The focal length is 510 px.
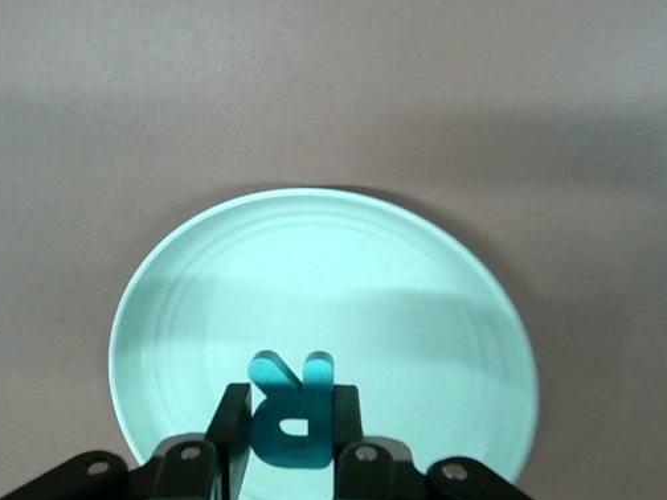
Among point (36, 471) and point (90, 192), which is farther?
point (36, 471)

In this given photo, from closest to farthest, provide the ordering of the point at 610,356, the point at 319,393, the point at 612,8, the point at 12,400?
the point at 319,393 → the point at 612,8 → the point at 610,356 → the point at 12,400

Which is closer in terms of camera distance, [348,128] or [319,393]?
[319,393]

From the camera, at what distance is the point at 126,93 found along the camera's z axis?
0.234 meters

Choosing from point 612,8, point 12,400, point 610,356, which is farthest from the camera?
point 12,400

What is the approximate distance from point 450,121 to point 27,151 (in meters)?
0.204

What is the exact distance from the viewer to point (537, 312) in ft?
0.801

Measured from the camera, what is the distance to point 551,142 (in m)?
0.222

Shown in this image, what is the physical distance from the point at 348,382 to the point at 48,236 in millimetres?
171

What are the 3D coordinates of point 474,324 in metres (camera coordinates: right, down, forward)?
(0.065, 0.034, 0.238)

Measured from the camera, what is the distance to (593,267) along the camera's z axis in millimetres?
235

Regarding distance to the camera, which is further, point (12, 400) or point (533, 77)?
point (12, 400)

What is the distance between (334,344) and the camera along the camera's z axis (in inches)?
10.05

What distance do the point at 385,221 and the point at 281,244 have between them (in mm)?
52

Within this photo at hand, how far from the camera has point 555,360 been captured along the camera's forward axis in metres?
0.250

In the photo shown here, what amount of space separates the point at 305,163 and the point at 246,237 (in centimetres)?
4.4

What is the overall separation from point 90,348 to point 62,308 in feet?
0.085

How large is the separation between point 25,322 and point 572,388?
28.7 cm

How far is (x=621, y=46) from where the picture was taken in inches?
8.20

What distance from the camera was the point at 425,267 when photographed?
0.775ft

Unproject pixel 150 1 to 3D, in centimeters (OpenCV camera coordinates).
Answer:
(-8.1, -11.0, 22.1)

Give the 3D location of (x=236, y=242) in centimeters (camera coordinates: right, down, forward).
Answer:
(-4.6, -0.3, 24.2)

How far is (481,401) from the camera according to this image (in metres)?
0.249
